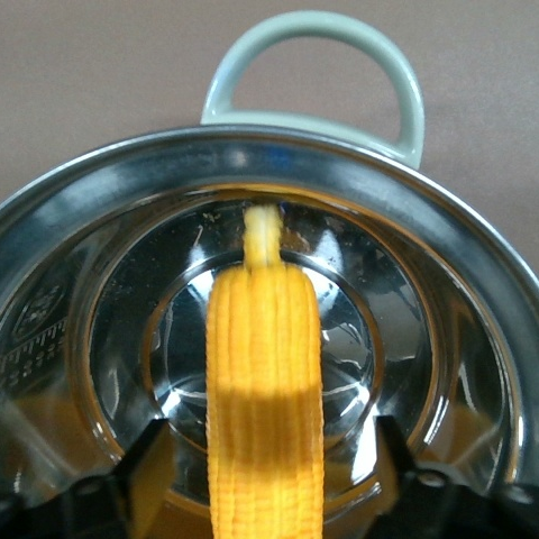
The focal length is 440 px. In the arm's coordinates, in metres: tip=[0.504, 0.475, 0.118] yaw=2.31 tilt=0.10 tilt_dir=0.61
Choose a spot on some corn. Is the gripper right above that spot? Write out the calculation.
Corn: at (264, 421)
Spot straight below the gripper: (274, 429)
Offset right in the image ≈ -0.004 m
Offset up in the image ≈ 0.005 m
Image right, in the arm's axes = (cos(yaw), sin(yaw)) = (cos(2.31), sin(2.31)) = (-0.674, 0.739)
Image up, in the arm's axes = (-sin(yaw), cos(yaw)) = (-0.739, -0.674)
Move = offset right × image right + offset up × image up = -0.004 × (-0.674, 0.739) + 0.005 × (-0.739, -0.674) = (-0.001, -0.006) m
New position = tip + move = (0.504, 0.475) + (-0.001, -0.006) = (0.503, 0.469) m
Distance to move = √((-0.001)² + (-0.006)²) = 0.006 m
Lined up (within 0.02 m)? 0.006 < 0.02, so yes
